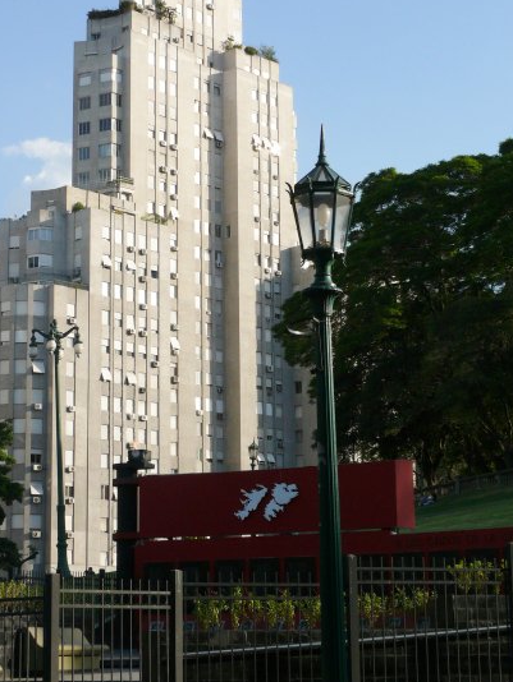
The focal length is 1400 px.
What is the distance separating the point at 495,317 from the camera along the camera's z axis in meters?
58.7

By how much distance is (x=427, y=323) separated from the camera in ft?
202

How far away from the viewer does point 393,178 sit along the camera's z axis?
68.1m

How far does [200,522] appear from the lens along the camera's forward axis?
129 ft

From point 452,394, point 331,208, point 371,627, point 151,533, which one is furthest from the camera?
point 452,394

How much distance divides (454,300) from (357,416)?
7317 mm

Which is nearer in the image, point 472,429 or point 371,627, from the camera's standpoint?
point 371,627

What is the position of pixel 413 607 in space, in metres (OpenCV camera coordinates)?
(2.06, 3.49, 18.54)

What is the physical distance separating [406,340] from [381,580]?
4877cm

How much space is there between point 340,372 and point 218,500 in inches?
1140

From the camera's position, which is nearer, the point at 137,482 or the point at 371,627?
the point at 371,627

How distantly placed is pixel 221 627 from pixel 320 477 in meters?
7.80

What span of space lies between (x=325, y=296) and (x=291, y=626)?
7.83 metres

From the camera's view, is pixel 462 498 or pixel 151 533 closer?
pixel 151 533

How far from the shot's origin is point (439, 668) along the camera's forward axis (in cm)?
1859

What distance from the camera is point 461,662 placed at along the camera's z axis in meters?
18.6

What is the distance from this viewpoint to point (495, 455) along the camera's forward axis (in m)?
70.9

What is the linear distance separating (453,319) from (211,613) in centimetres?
3972

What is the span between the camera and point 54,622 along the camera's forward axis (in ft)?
50.3

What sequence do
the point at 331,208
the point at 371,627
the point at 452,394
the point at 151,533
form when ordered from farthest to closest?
the point at 452,394, the point at 151,533, the point at 371,627, the point at 331,208

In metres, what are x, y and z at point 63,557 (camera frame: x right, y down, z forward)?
(-5.62, 6.31, 40.84)

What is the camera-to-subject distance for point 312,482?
38.3 metres

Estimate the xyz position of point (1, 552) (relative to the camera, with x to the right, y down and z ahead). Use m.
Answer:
(-12.85, 10.68, 70.74)
